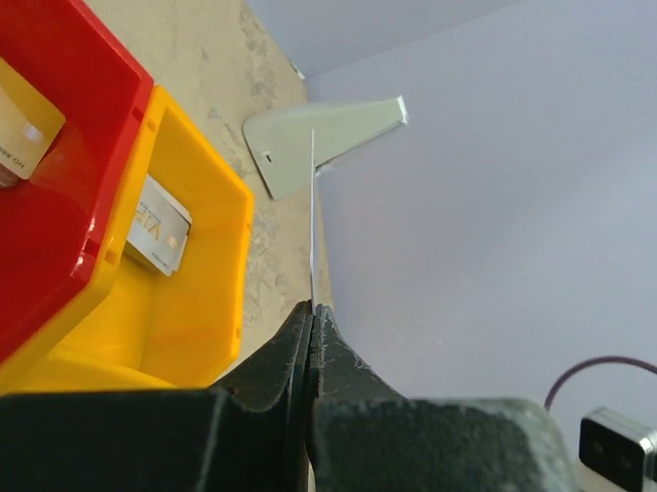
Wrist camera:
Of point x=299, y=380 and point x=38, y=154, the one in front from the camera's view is point x=299, y=380.
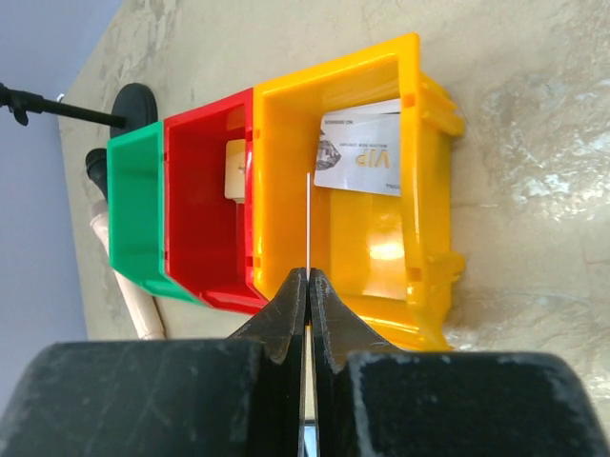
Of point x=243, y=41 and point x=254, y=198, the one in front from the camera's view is point x=254, y=198.
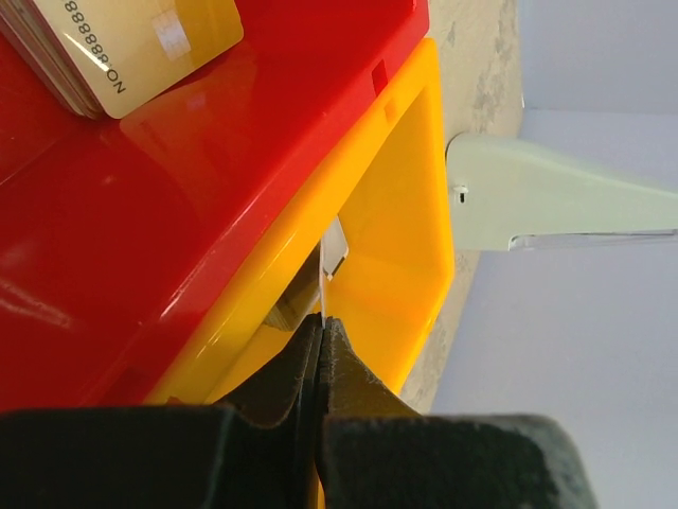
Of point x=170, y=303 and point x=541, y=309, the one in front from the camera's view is point x=170, y=303.
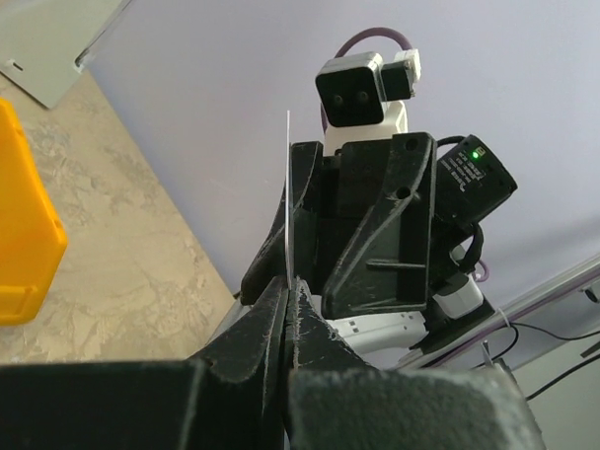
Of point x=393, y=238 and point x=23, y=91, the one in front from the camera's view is point x=393, y=238.
